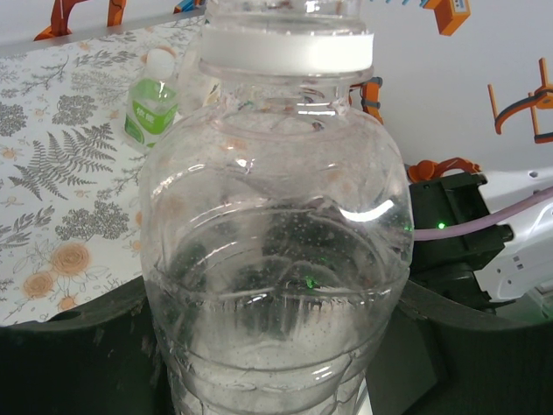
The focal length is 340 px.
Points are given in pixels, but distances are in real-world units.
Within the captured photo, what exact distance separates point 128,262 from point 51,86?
306 millimetres

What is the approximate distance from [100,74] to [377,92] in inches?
22.64

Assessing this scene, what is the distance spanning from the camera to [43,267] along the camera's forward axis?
39.0cm

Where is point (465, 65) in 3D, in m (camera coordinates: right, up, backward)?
(0.364, 0.275, -0.661)

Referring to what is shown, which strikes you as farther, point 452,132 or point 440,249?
point 452,132

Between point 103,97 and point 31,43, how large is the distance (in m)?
0.151

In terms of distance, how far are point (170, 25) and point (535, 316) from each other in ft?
3.244

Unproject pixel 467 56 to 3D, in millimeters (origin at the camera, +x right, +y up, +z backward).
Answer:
(364, 287, -652)

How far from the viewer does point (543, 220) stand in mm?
245

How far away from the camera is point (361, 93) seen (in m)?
0.815

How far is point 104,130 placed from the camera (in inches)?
20.20

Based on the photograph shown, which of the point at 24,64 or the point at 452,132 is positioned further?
the point at 452,132

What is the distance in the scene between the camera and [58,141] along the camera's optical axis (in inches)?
18.62

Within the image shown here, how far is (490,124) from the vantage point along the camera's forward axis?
68.7cm

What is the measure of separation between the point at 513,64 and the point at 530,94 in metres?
0.065

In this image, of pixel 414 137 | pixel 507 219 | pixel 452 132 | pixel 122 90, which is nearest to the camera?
pixel 507 219

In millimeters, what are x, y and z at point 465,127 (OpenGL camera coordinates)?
(395, 167, -717)

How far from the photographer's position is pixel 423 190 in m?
0.273

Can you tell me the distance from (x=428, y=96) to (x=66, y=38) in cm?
70.3

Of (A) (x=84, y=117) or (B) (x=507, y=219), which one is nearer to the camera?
(B) (x=507, y=219)

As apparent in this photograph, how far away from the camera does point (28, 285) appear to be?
37.6 cm

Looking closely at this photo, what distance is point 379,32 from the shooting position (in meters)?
0.724

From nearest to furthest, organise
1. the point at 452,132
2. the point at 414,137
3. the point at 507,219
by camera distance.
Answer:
the point at 507,219 < the point at 452,132 < the point at 414,137
